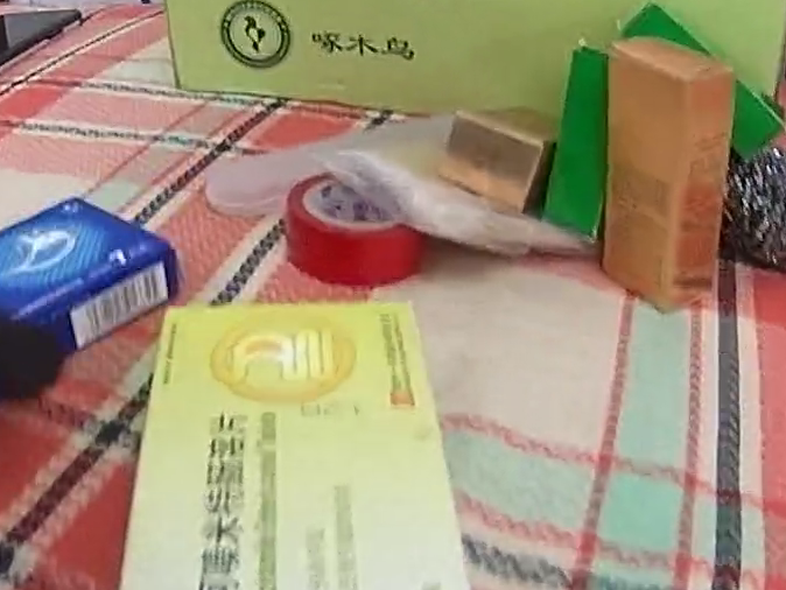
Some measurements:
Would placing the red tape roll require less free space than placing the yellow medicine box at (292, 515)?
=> yes
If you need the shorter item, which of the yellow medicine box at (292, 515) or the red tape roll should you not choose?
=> the yellow medicine box
